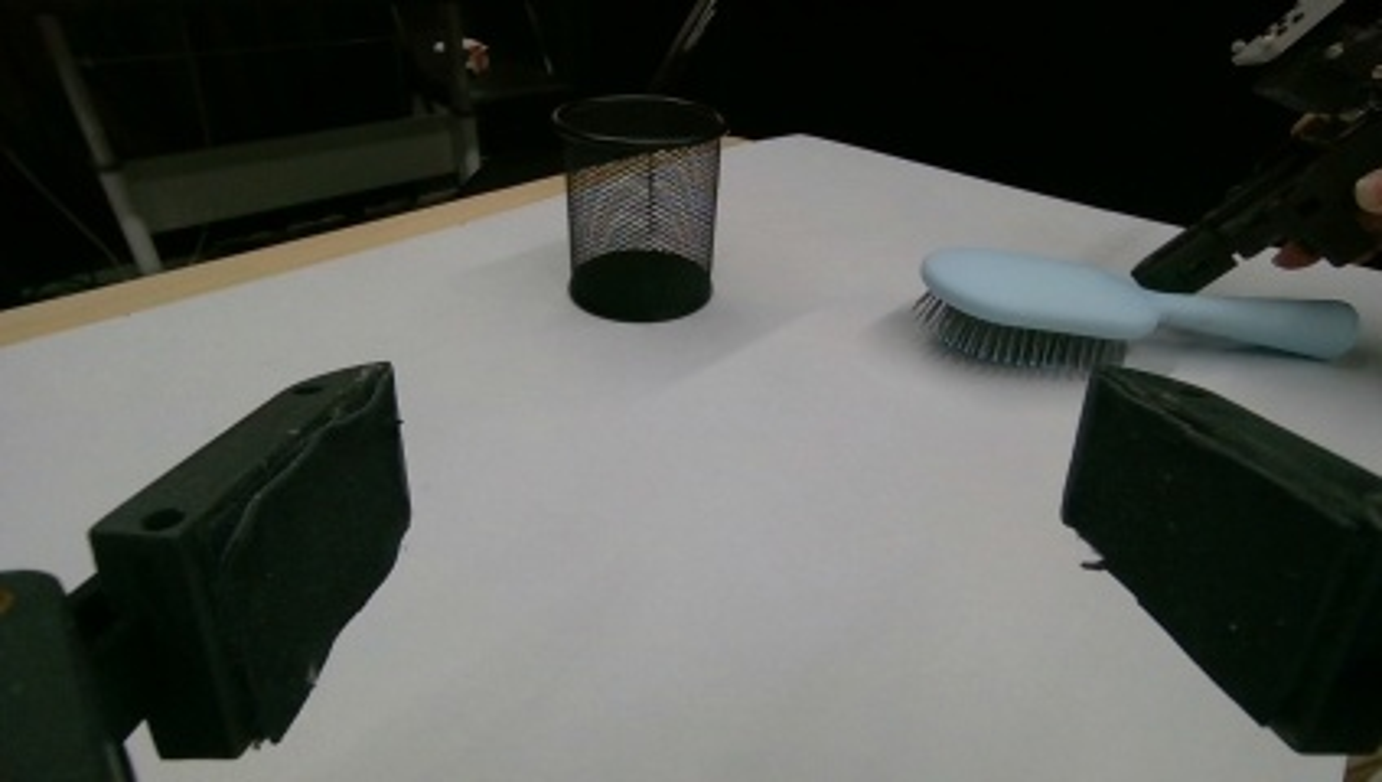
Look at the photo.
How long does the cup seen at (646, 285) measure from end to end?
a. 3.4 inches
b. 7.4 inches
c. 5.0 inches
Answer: c. 5.0 inches
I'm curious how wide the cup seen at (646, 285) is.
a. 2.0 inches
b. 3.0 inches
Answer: b. 3.0 inches
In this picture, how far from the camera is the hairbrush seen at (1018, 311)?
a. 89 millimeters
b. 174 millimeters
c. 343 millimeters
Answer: c. 343 millimeters
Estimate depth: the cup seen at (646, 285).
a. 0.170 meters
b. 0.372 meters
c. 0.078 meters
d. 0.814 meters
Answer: b. 0.372 meters
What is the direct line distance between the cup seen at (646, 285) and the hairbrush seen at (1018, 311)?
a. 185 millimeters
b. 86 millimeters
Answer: a. 185 millimeters
